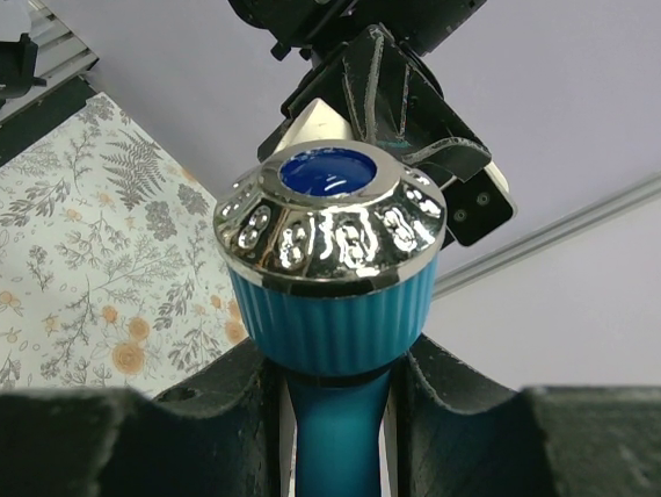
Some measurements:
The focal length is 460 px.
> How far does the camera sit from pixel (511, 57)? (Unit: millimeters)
673
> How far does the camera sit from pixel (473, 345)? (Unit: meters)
0.819
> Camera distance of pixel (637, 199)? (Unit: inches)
30.4
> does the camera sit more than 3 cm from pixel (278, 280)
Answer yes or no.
Yes.
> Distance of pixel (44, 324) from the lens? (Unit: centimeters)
47.3
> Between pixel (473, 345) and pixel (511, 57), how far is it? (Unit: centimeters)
48.6
